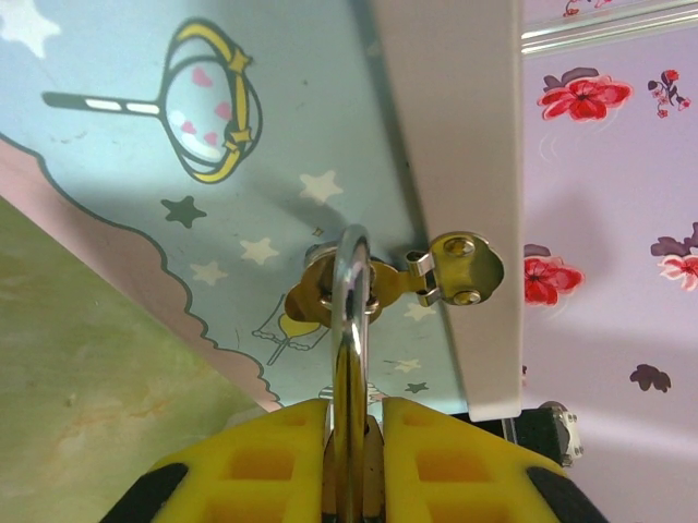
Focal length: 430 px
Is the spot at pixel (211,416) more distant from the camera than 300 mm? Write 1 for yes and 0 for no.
0
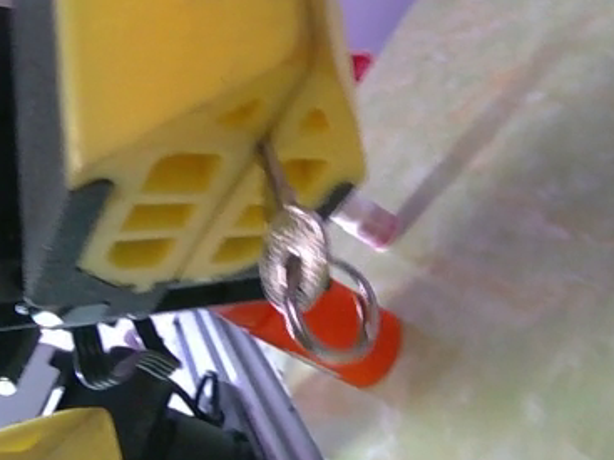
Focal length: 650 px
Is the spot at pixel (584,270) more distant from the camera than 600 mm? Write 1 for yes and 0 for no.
0
